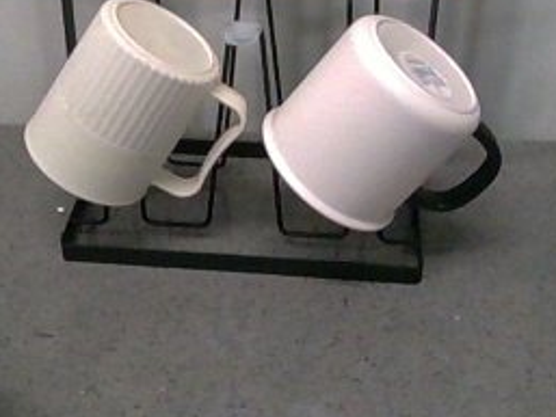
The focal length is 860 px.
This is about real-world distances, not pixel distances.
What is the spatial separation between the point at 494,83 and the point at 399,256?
0.222m

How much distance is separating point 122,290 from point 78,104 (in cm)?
12.3

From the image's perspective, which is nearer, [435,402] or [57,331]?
[435,402]

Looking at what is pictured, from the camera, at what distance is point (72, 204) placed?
1.931 feet

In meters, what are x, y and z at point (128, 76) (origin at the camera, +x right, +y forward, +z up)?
(-0.079, 0.448, 0.070)

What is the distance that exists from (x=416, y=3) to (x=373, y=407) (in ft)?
0.785

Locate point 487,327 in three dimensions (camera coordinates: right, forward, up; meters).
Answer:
(0.120, 0.510, -0.067)

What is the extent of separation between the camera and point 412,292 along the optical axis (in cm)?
53.2

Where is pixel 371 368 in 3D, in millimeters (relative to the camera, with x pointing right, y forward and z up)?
(50, 482, -86)

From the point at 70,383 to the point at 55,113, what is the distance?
148 millimetres

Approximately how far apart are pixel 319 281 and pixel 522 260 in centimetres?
13.3

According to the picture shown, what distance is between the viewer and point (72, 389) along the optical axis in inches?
18.15

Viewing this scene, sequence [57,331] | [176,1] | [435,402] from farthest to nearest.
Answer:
[176,1]
[57,331]
[435,402]

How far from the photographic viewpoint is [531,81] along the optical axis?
2.246ft

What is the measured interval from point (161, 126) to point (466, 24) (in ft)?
1.014

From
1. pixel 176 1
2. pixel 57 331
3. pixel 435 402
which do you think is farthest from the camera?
pixel 176 1

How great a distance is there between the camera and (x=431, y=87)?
0.453 metres

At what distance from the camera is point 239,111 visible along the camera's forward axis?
0.490m

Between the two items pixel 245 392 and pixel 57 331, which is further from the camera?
pixel 57 331

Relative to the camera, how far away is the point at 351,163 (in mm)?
459

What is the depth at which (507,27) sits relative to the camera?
670 millimetres

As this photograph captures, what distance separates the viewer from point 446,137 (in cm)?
45.0
